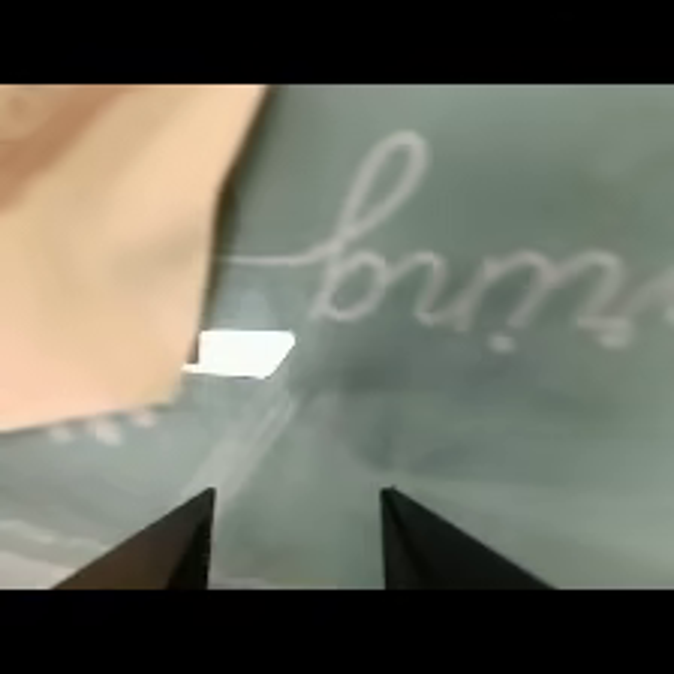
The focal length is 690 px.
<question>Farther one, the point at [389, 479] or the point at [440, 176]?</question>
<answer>The point at [389, 479], I'd say.</answer>
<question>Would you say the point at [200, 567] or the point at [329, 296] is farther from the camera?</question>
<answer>The point at [200, 567], it's more distant.</answer>
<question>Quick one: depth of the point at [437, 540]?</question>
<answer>Estimated at 0.157 m.</answer>
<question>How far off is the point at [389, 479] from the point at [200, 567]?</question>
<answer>I'd say 0.052 m.</answer>
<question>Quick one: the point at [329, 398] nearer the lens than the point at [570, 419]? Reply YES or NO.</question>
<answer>NO</answer>
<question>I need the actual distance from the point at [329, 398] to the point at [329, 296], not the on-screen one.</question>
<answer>approx 0.028 m</answer>
